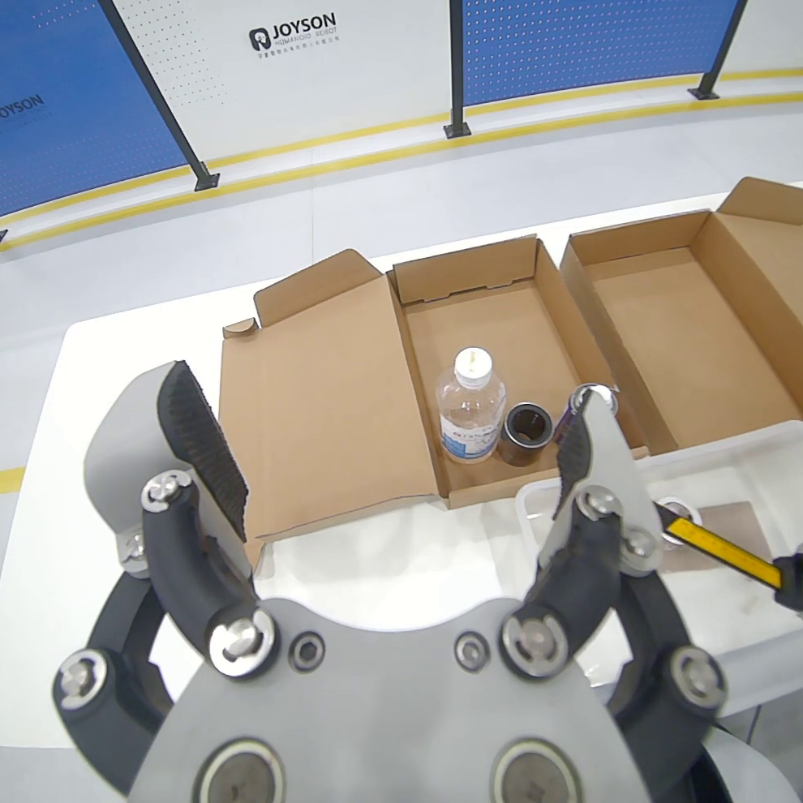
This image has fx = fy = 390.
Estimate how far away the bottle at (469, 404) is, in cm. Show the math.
True size ≈ 6.0 cm
Opposite edges: (439, 409), (504, 400)
Size in pixels = √((504 − 439)² + (409 − 400)²) = 66 px
Distance from the camera = focal length × true size ÷ size in pixels = 390 × 6.0 ÷ 66 = 35.5 cm
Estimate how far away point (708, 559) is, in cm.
38.3
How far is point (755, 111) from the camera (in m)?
2.068
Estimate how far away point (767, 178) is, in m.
1.811
